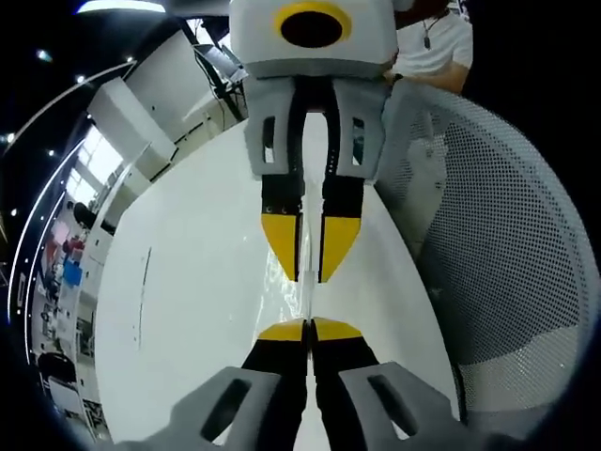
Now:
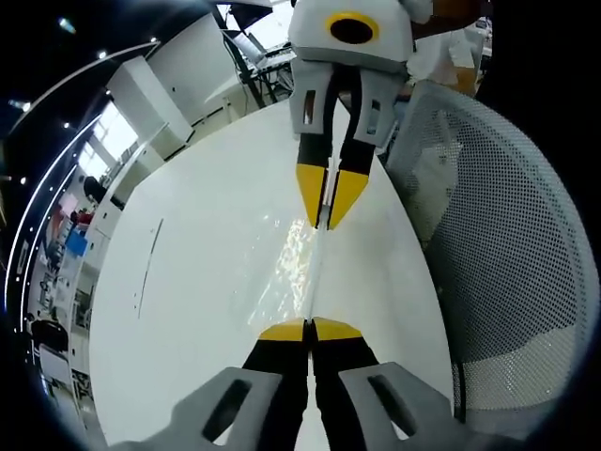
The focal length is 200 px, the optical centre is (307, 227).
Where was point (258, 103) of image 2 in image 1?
[236, 117]
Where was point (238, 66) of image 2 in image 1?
[212, 81]
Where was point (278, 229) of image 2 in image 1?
[266, 248]
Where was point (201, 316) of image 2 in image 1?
[201, 340]
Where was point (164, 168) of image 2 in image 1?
[151, 190]
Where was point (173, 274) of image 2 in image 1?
[169, 300]
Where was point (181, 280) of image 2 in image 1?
[177, 305]
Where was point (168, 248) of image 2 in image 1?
[161, 274]
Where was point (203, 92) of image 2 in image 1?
[182, 108]
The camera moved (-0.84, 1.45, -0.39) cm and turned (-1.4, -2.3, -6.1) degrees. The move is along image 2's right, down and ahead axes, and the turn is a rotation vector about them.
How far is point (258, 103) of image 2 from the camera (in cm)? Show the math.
In image 1: (236, 117)
Lens distortion: too large to triangulate
Depth ~ 86.0 cm
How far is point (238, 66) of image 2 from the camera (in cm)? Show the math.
In image 1: (212, 81)
Lens distortion: too large to triangulate
Depth ~ 64.2 cm
